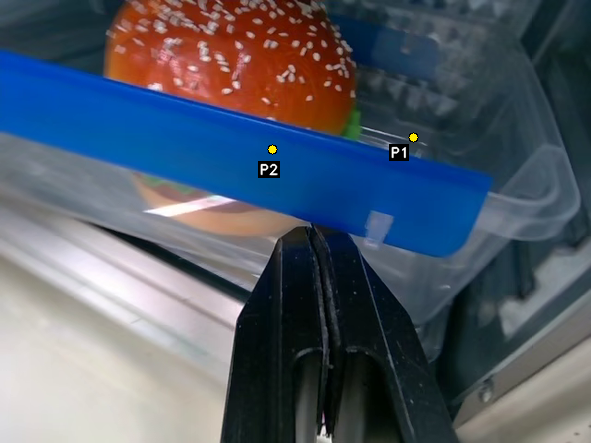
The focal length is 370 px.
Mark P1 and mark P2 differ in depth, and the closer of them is mark P2.
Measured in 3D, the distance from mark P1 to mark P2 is 18.3 centimetres.
